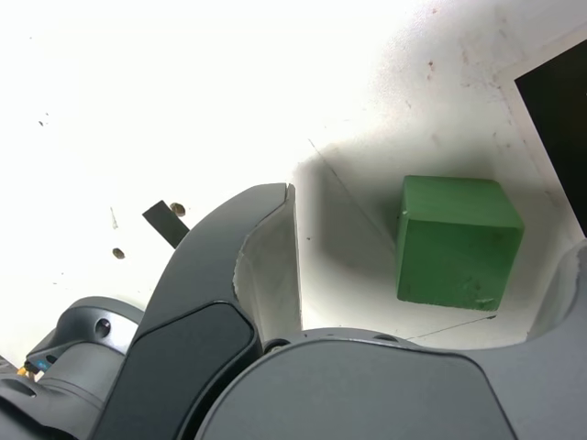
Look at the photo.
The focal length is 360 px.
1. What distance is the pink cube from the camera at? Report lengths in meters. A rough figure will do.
not visible
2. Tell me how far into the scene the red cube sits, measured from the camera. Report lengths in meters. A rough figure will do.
not in view
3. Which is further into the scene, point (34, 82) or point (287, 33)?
point (34, 82)
